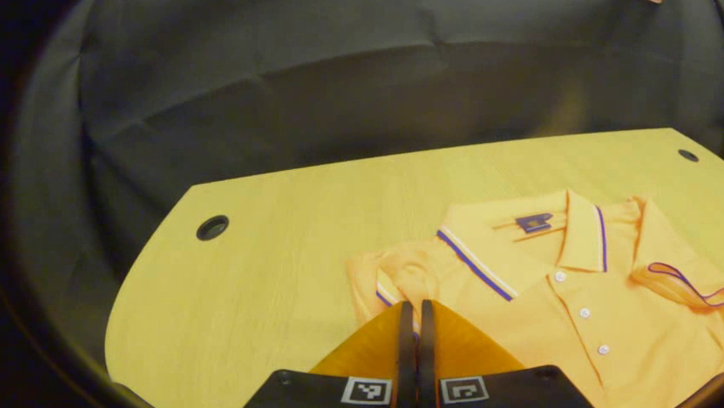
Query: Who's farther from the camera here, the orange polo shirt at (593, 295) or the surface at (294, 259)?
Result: the surface at (294, 259)
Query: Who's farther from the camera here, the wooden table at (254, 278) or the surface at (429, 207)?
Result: the surface at (429, 207)
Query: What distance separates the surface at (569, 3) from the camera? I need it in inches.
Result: 9.7 in
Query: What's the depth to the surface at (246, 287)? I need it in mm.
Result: 250 mm
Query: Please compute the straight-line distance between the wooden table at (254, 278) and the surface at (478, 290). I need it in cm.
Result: 21.6 cm
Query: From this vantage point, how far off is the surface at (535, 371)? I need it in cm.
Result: 5.8 cm
